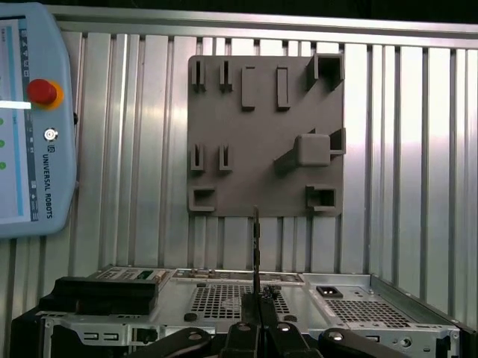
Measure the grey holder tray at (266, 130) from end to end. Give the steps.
Real size ≈ 21.4 cm
Endpoints: (266, 57), (266, 215)
Apparent size = 215 − 57 = 158 px
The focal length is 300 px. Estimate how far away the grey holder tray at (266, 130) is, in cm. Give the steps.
Distance = focal length × real size / apparent size = 300 × 21.4 / 158 = 40.6 cm
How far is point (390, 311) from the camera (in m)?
0.302
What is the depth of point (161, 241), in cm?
39.4
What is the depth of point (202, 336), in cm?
10.5
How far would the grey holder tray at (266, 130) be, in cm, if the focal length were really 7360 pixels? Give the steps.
Distance = focal length × real size / apparent size = 7360 × 21.4 / 158 = 996.9 cm
